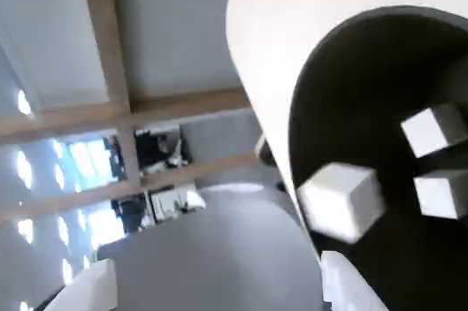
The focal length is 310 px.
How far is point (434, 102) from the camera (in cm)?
19.0
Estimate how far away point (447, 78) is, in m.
0.179
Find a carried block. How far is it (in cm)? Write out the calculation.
Location: (437, 129)
Endpoints: (426, 108), (442, 148)
Span in the image = √((442 − 426)² + (148 − 108)²) = 43 px
Physical span ≈ 2.5 cm
Distance = focal length × physical span ÷ span in the image = 310 × 2.5 ÷ 43 = 18.0 cm
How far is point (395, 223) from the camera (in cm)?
20.5
